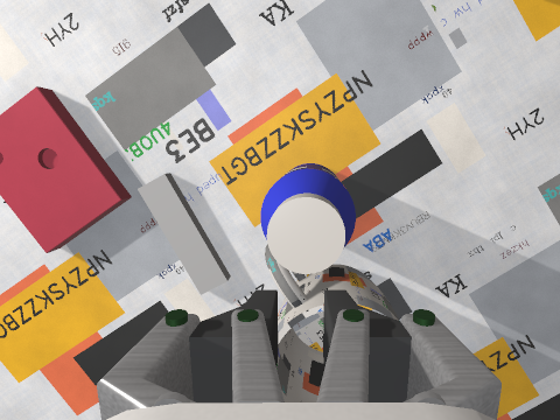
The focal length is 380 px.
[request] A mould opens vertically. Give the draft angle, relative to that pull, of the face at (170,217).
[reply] Roughly 90 degrees
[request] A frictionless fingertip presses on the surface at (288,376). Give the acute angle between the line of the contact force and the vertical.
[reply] Roughly 88 degrees
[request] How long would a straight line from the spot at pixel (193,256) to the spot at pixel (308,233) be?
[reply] Roughly 15.0 cm
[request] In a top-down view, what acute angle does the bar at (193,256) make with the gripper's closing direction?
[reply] Roughly 62 degrees
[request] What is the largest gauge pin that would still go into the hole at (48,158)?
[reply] Roughly 1.4 cm
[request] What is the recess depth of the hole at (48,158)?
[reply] Roughly 0.4 cm
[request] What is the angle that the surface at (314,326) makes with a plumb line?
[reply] Roughly 90 degrees
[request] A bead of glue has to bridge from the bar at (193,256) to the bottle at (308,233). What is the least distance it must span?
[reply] Roughly 5.7 cm
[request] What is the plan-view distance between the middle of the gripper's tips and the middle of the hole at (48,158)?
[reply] Roughly 18.0 cm
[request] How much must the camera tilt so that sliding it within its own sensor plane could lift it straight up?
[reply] Roughly 80 degrees
